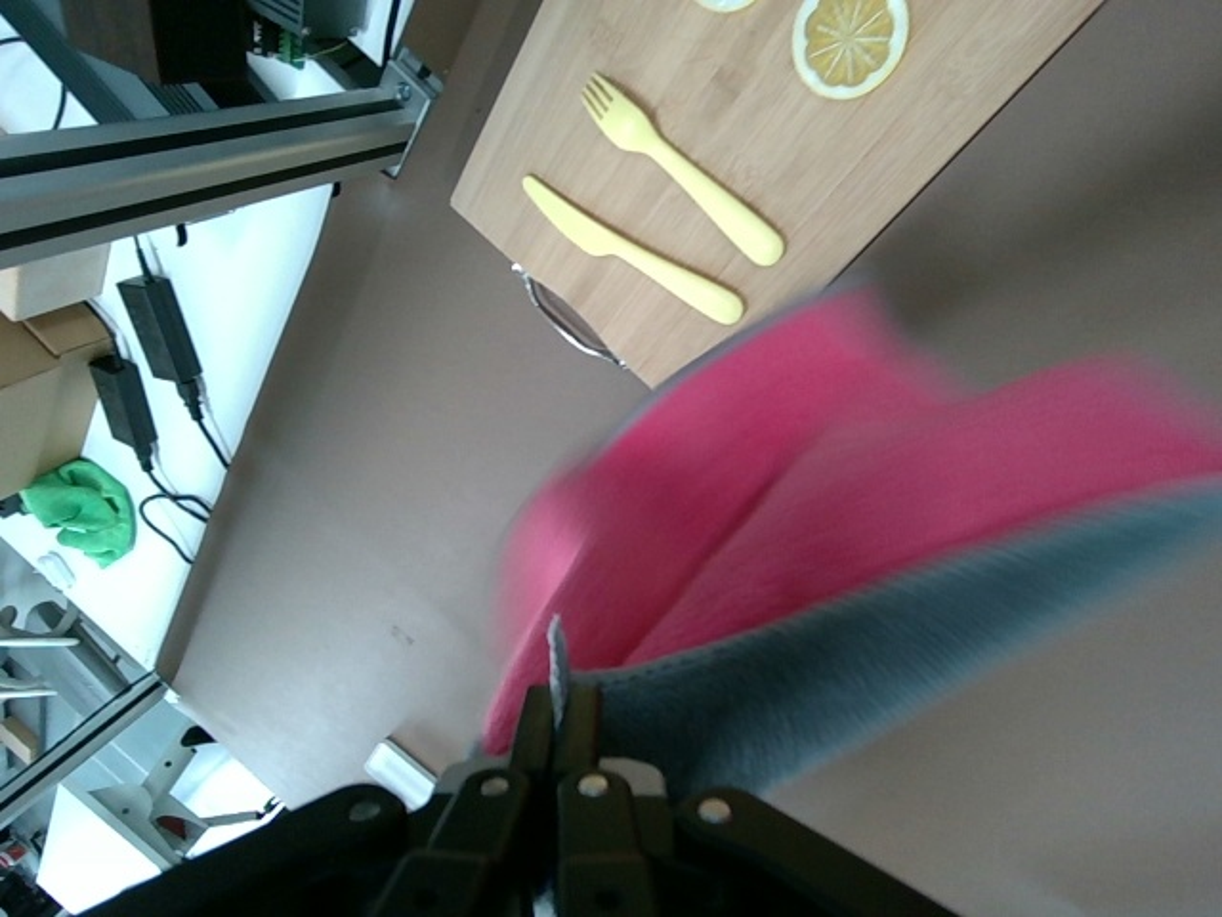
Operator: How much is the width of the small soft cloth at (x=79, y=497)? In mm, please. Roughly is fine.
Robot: 145 mm.
